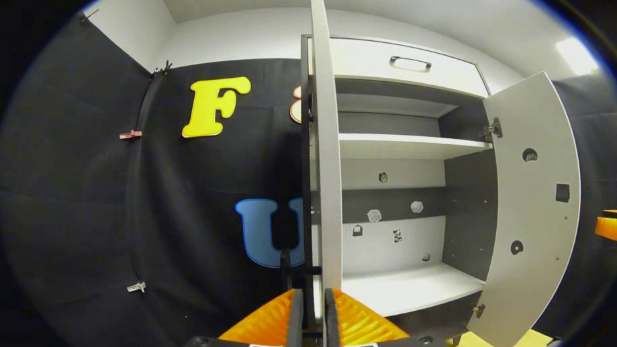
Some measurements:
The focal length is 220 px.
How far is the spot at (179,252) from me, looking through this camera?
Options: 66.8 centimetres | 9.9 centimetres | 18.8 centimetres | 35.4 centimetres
66.8 centimetres
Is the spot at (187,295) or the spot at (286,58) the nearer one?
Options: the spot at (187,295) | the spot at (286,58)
the spot at (187,295)
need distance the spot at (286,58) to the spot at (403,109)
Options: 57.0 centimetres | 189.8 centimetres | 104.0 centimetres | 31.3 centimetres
57.0 centimetres
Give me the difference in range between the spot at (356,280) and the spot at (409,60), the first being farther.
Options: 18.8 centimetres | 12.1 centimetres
18.8 centimetres
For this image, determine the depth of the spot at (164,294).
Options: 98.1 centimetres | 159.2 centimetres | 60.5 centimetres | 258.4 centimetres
60.5 centimetres
